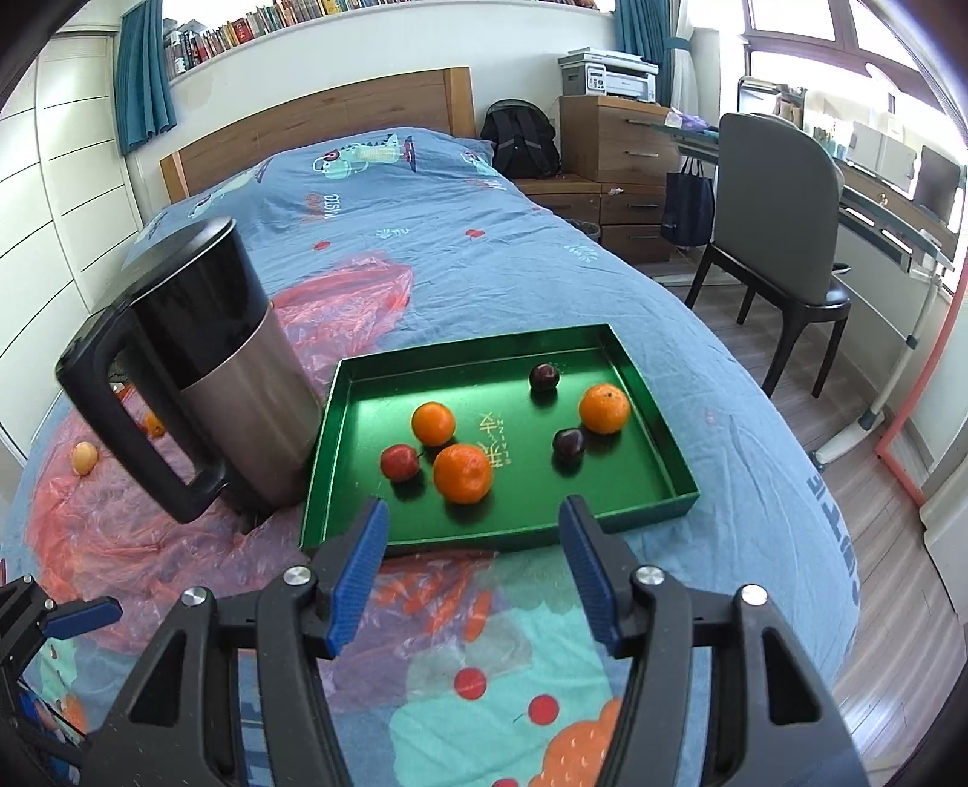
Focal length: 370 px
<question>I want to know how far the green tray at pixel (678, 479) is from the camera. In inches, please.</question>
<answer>10.4 inches</answer>
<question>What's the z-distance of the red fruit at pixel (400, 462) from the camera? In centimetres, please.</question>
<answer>29.3 centimetres</answer>
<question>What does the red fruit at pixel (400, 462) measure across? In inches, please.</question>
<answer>1.3 inches</answer>
